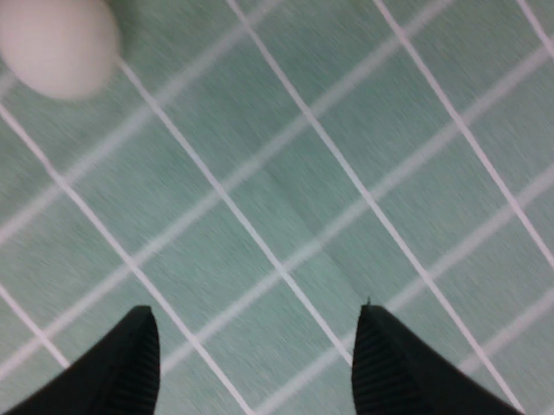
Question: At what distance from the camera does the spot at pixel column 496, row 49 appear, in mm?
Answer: 222 mm

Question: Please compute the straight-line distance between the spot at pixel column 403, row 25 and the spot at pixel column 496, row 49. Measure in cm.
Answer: 4.2 cm

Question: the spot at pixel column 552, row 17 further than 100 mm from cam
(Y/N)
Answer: Y

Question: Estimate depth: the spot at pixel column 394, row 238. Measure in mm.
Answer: 224 mm

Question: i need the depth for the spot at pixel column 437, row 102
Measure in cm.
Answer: 22.0 cm

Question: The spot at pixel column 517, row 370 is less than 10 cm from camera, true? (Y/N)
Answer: N

